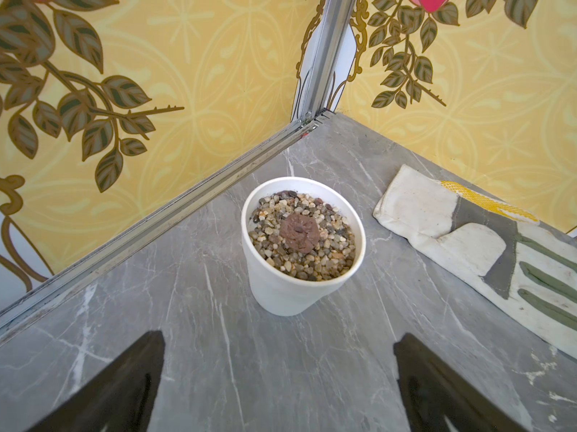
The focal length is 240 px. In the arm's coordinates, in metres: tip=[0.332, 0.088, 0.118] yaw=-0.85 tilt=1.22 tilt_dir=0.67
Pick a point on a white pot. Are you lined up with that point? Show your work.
White pot: pixel (285, 294)
Where the gripper would land if it went straight down: (249, 394)
Offset right in the picture ≈ 0.016 m
Offset up in the picture ≈ 0.044 m
Picture right, in the arm's axes = (cos(yaw), sin(yaw)) = (cos(-0.85), sin(-0.85)) = (0.660, -0.751)
Picture up, in the arm's axes = (-sin(yaw), cos(yaw)) = (0.751, 0.660)
Move = offset right * picture right + offset up * picture up = 0.016 * (0.660, -0.751) + 0.044 * (0.751, 0.660) = (0.044, 0.017) m
Target = tip + move = (0.332, 0.088) + (0.044, 0.017) = (0.376, 0.105) m
Length of the move = sqrt(0.044^2 + 0.017^2) = 0.047 m
Lined up (within 0.02 m)? 0.047 >= 0.02, so no
